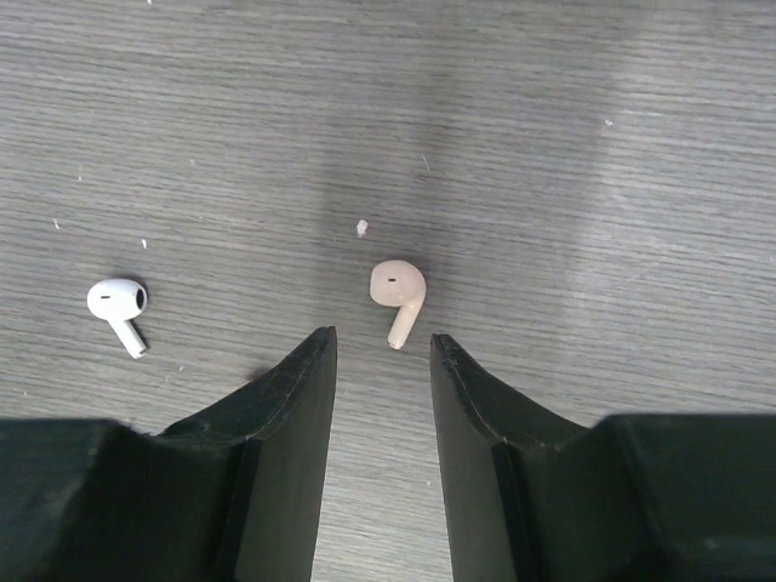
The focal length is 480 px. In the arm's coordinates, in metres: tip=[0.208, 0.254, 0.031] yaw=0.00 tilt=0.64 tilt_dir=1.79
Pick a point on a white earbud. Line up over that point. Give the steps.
White earbud: at (117, 302)
Where the gripper would land: (387, 333)
Error right in the picture ≈ -0.095 m
Error up in the picture ≈ 0.009 m
Picture right, in the arm's axes = (cos(yaw), sin(yaw)) = (cos(0.00), sin(0.00)) = (1.000, 0.000)
Picture up, in the arm's axes = (-sin(yaw), cos(yaw)) = (0.000, 1.000)
Move = error right · picture right + error up · picture up = -0.095 · (1.000, 0.000) + 0.009 · (0.000, 1.000) = (-0.095, 0.009) m
Target = tip + move = (0.208, 0.254) + (-0.095, 0.009) = (0.113, 0.263) m
Distance to move = √((-0.095)² + 0.009²) = 0.095 m
Lined up before the move (within 0.02 m)? 0.095 ≥ 0.02, so no
